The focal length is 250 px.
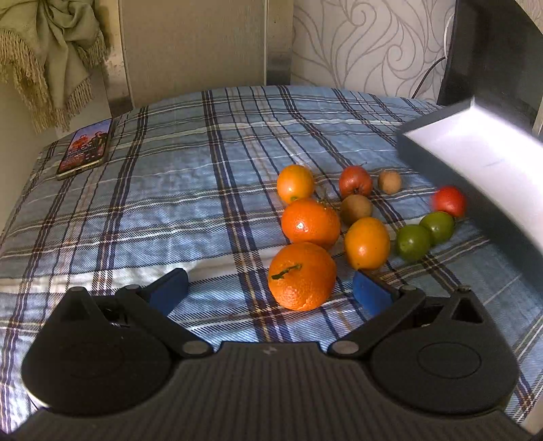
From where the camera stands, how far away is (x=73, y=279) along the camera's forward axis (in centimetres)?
14.1

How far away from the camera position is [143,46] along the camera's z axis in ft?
1.20

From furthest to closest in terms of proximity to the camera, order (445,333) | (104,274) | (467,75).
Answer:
(467,75) → (104,274) → (445,333)

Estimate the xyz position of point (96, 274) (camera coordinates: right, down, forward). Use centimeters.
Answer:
(-12.5, 4.4, 14.7)

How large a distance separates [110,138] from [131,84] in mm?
189

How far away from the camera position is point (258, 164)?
0.25 m

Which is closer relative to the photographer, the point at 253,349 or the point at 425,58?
the point at 253,349

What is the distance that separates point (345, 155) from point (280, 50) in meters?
0.31

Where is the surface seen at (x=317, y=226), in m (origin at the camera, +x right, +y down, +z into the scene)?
(0.028, 0.008, 0.151)

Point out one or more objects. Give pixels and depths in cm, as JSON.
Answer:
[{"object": "phone", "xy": [85, 147], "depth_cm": 28.1}, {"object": "smaller yellow-orange fruit", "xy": [294, 182], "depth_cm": 19.3}, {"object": "plaid cloth", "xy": [190, 190], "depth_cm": 21.9}, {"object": "brown kiwi", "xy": [356, 209], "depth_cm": 18.0}, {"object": "red tomato-like fruit", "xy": [449, 200], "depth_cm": 17.7}, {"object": "red apple", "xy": [356, 180], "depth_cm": 19.9}]

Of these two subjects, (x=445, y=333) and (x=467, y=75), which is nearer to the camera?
(x=445, y=333)

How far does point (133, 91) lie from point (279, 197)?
1.402 feet

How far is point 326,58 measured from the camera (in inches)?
20.26

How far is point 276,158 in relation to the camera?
0.26 metres

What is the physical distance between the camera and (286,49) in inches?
17.10

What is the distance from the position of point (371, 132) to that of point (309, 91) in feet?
0.47

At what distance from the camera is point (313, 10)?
0.43 metres

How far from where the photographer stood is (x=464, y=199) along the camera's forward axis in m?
0.18
